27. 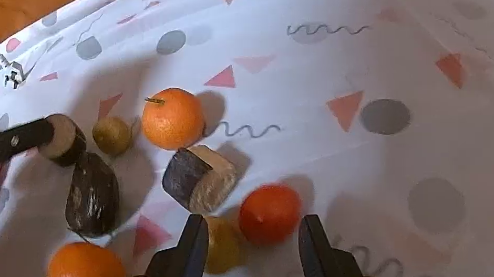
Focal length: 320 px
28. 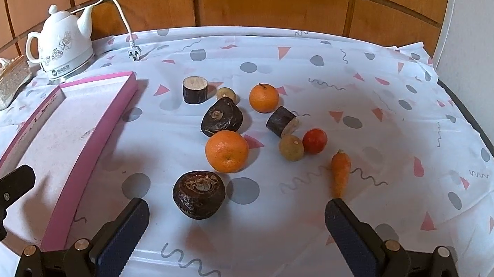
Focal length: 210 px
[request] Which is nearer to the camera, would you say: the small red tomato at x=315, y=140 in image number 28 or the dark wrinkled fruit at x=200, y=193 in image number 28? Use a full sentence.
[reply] Of the small red tomato at x=315, y=140 in image number 28 and the dark wrinkled fruit at x=200, y=193 in image number 28, nearest the camera position is the dark wrinkled fruit.
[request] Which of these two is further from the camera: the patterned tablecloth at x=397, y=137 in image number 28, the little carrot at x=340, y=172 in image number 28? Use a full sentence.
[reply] Of the patterned tablecloth at x=397, y=137 in image number 28 and the little carrot at x=340, y=172 in image number 28, the one farther from the camera is the patterned tablecloth.
